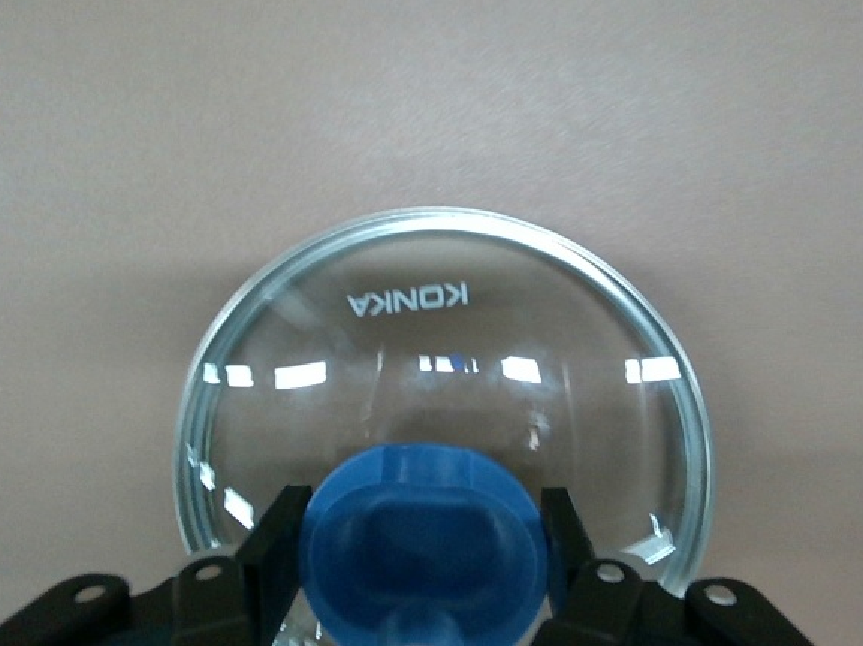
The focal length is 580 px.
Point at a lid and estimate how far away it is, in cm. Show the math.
Position in the image: (443, 325)
Edge pixels: (192, 367), (704, 413)
Size in pixels = sqrt((704 - 192)**2 + (413 - 367)**2) = 514 px
Physical size ~ 15.3 cm
Depth = focal length * physical size / size in pixels = 580 * 15.3 / 514 = 17.3 cm
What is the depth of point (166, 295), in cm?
17.5
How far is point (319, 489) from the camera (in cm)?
14.2
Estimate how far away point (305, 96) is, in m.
0.17
